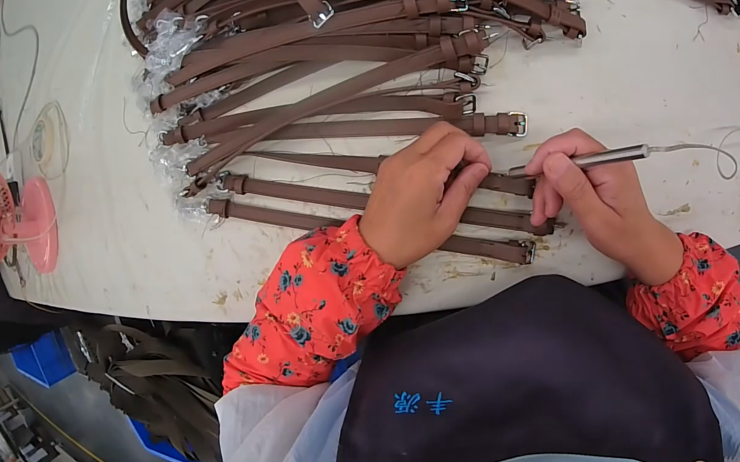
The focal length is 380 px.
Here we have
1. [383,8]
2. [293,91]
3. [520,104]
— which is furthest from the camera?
[293,91]

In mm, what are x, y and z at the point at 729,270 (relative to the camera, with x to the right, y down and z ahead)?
(301, 48, 207)

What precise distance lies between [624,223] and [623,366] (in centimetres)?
10.3

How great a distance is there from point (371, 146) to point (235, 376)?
0.255 meters

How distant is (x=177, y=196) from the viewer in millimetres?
392

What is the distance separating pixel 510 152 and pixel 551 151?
76 millimetres

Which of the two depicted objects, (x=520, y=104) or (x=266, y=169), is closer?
(x=520, y=104)

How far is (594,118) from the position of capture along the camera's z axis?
0.278 metres

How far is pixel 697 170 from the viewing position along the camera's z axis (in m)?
0.252

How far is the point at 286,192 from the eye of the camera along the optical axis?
0.371 meters

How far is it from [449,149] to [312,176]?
149mm

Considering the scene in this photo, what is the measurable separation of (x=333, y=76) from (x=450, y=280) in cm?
22.1

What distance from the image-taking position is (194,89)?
1.151 ft

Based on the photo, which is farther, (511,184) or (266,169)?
(266,169)

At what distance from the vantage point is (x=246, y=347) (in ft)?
1.081

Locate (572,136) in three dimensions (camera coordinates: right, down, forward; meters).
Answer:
(0.137, -0.063, 0.221)

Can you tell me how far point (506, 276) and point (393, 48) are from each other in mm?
229

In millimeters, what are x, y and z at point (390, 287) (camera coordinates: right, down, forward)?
(15, 45, 297)

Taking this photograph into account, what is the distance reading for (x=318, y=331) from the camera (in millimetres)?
294

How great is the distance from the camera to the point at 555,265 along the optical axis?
0.310 m

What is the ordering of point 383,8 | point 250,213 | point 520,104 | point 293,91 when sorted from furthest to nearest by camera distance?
point 250,213, point 293,91, point 520,104, point 383,8

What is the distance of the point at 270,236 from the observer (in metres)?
0.384
